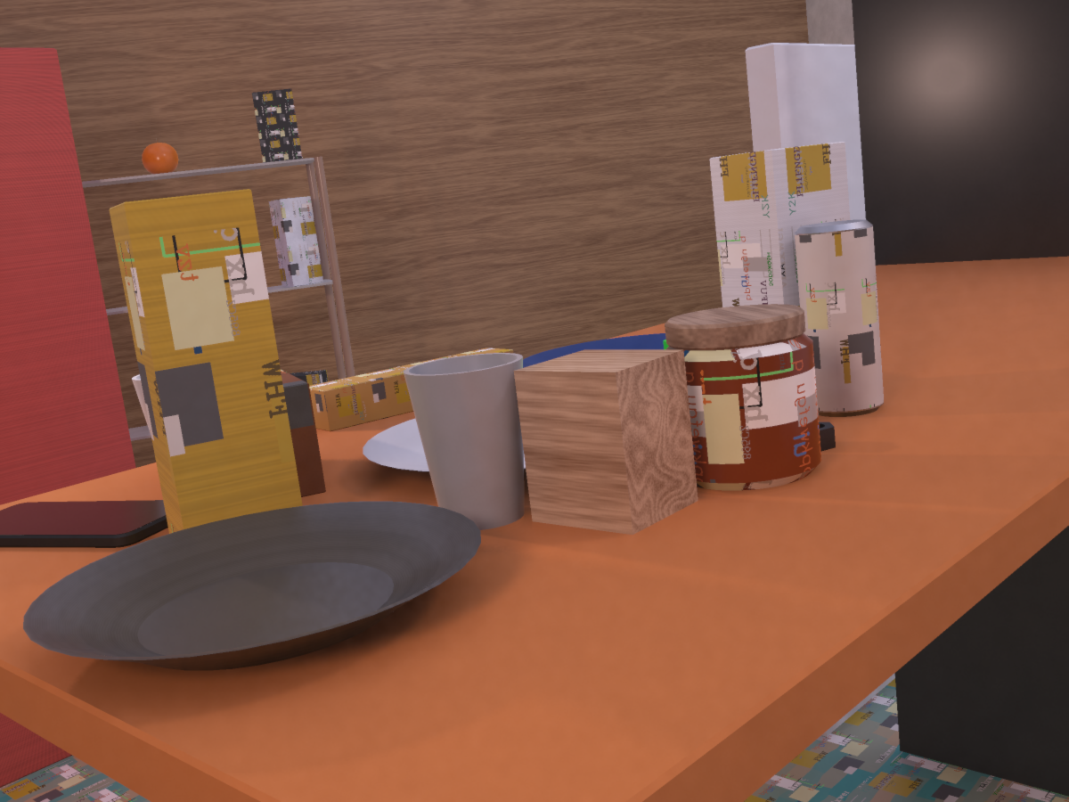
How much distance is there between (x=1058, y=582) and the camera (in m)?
1.719

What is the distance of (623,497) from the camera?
22.69 inches

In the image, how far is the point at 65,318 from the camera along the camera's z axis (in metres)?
2.302

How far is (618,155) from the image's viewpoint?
13.217 ft

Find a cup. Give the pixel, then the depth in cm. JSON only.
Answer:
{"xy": [471, 434], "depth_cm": 60.2}

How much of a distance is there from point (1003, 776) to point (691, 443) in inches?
60.55

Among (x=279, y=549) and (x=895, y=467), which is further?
(x=895, y=467)

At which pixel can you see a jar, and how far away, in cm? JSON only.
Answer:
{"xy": [749, 395], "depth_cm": 61.6}

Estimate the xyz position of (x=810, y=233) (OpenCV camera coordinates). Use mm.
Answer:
(189, -115, 764)

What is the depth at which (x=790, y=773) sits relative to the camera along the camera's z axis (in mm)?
1949

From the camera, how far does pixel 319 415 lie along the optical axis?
0.968 meters

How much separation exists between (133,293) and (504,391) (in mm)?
214

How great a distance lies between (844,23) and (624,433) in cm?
383.5

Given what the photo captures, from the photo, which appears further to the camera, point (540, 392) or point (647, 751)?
point (540, 392)

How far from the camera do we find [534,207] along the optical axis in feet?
12.966

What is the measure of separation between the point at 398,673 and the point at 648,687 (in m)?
0.103

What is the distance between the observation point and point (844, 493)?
23.82 inches

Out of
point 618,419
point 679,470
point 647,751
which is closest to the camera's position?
point 647,751

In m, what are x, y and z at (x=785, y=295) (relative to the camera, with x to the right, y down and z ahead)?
(0.181, -0.076, 0.801)
